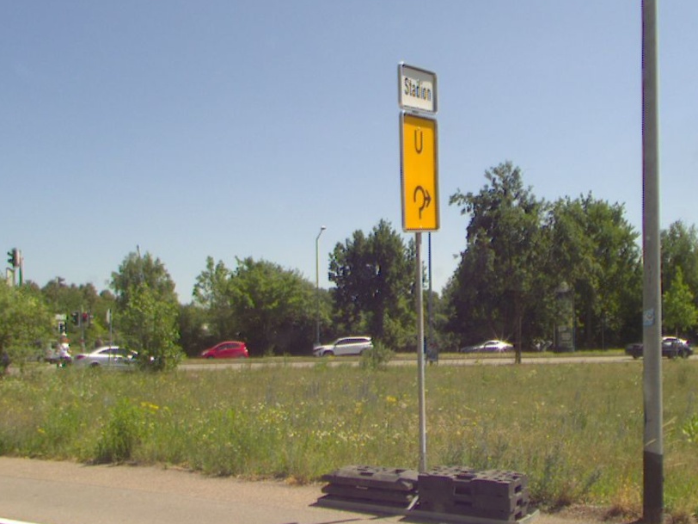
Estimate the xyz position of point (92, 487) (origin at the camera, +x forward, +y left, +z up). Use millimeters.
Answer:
(8305, 2552, -2156)

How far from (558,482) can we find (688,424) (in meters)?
4.68

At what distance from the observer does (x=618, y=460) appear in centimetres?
891

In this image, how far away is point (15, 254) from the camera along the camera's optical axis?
44297 mm

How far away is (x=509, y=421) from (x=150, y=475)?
23.8 feet

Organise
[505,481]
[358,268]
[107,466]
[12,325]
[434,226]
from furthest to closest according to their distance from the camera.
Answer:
[358,268] > [12,325] > [107,466] > [434,226] > [505,481]

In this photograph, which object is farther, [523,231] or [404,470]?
[523,231]

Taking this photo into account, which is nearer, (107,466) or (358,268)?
(107,466)

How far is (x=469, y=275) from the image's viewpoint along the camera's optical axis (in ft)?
150

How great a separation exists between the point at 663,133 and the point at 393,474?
11.2ft

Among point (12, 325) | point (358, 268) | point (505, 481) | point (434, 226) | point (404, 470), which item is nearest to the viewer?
point (505, 481)

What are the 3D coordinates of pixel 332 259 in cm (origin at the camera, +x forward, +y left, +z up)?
(7076, 139, 14)

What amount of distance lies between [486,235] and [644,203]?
41886 millimetres

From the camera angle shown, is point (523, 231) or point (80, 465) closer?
point (80, 465)

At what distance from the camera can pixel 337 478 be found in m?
7.19

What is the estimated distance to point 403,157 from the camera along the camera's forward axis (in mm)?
6655

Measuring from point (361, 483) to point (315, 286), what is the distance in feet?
228

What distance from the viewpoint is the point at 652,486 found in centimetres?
618

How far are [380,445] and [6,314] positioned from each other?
21.6m

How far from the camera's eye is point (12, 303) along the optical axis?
1078 inches

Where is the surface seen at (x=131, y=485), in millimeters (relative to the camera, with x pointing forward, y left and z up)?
(8398, 2189, -2167)

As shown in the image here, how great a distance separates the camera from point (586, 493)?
6850 mm

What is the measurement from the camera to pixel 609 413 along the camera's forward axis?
1568 centimetres
